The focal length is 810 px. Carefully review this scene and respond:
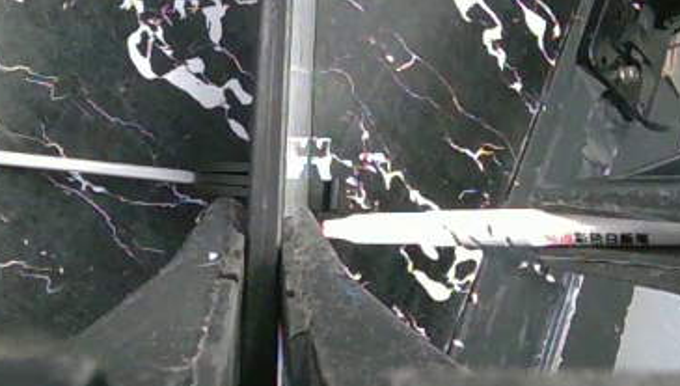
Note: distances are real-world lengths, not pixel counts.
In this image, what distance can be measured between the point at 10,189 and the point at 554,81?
0.33 meters

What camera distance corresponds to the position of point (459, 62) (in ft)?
1.43

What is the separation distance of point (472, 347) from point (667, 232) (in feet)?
0.67

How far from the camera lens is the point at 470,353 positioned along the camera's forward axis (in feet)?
1.38

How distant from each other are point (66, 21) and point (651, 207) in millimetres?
213

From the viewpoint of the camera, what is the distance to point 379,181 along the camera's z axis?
0.39 meters

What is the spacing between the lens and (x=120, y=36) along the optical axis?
1.017ft

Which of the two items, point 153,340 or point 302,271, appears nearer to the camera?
point 153,340

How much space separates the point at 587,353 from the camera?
476mm

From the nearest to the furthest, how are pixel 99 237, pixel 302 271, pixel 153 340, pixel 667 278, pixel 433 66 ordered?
1. pixel 153 340
2. pixel 302 271
3. pixel 667 278
4. pixel 99 237
5. pixel 433 66

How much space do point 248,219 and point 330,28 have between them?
0.882ft

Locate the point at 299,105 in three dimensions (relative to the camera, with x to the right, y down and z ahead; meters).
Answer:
(-0.008, -0.017, 0.150)

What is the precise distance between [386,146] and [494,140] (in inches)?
3.13

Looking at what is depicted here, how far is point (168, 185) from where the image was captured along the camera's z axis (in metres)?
0.32

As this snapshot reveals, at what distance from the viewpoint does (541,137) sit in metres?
0.47

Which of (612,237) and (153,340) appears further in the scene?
(612,237)

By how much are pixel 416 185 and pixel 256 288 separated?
0.29 m

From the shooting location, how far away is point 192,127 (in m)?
0.33

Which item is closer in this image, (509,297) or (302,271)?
(302,271)

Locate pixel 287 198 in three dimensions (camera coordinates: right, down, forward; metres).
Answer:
(-0.009, 0.001, 0.132)

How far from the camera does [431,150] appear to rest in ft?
1.36

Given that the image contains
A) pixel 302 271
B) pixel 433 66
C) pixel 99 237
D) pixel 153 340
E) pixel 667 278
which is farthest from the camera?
pixel 433 66

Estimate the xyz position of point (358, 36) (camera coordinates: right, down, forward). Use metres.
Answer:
(0.009, -0.077, 0.391)
